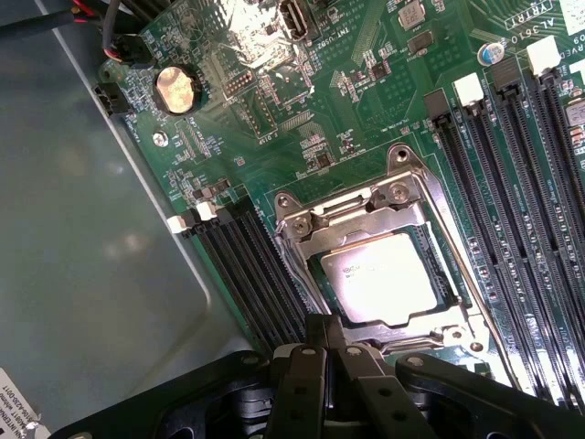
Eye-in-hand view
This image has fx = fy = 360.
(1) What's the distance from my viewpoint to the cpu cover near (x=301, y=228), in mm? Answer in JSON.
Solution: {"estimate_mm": 163}
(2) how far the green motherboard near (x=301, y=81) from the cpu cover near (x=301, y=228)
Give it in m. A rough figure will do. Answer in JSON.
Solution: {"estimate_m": 0.06}
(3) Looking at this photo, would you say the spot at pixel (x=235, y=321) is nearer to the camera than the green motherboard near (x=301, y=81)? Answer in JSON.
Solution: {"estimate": false}
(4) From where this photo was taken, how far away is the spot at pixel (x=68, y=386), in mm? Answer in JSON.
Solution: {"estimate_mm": 127}
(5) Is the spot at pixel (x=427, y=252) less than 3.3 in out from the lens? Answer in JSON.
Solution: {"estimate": false}
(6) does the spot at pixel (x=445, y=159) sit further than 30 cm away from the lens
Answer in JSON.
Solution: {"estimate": false}
